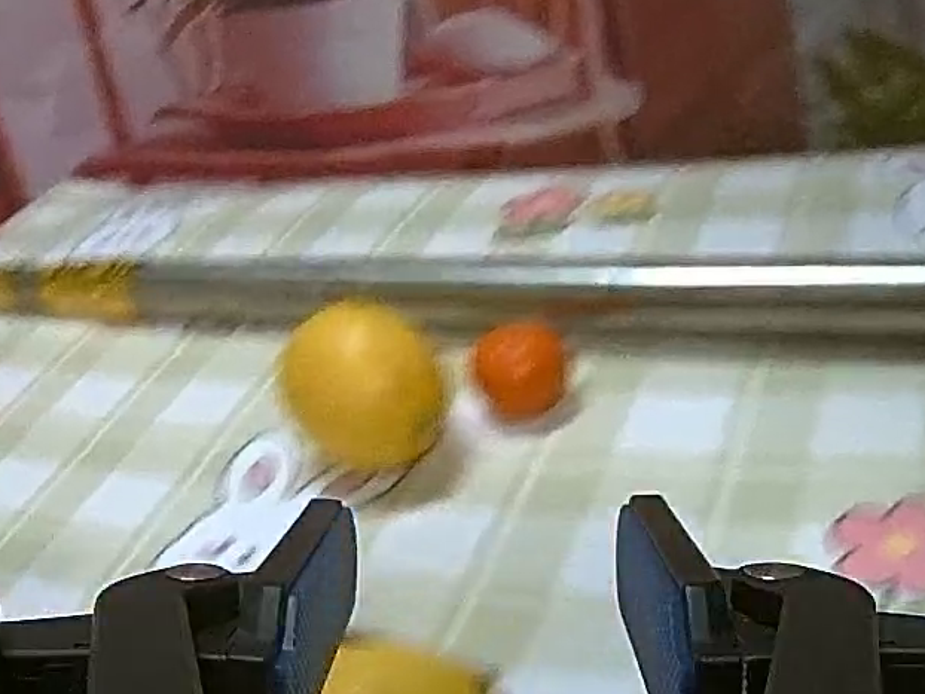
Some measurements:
Operator: If the yellow fruit at (359, 373) stays put and the small orange fruit at (524, 360) is nudged sideways toward it, is the small orange fruit at (524, 360) nudged left or right?
Robot: left
Operator: If this image were projected onto a thin screen and watched from behind the screen, would the small orange fruit at (524, 360) appear to the right or left of the yellow fruit at (359, 373)?
Robot: left
